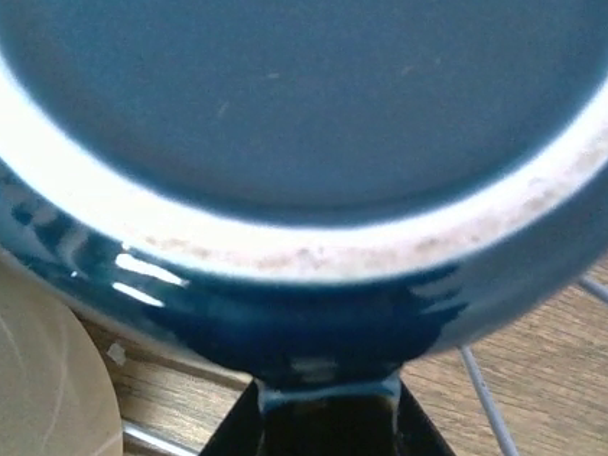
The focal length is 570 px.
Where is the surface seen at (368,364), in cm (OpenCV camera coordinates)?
(0.7, 1.5, 6.3)

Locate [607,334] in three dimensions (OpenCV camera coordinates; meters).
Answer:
(0.097, 0.034, 0.178)

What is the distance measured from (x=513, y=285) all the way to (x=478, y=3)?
0.104 feet

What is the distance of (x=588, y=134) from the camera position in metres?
0.060

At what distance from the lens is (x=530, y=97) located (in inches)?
2.37

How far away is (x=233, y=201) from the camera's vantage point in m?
0.058

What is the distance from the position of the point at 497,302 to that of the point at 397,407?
2.4 cm

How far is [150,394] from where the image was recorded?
171 mm

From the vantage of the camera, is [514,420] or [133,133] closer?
[133,133]

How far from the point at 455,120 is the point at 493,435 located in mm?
148

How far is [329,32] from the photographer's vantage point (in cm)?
6.1

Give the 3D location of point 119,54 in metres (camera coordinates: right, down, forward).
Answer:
(-0.020, -0.019, 0.060)

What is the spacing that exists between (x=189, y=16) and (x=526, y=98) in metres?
0.038

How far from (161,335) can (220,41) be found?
0.032m

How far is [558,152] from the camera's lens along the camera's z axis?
5.9cm

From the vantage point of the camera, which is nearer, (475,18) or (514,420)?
(475,18)

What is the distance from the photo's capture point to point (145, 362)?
0.170 metres

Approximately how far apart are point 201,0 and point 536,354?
0.157 meters

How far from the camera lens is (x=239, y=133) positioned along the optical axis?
0.059 meters

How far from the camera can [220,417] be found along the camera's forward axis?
0.567ft

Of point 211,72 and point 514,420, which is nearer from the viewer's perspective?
point 211,72
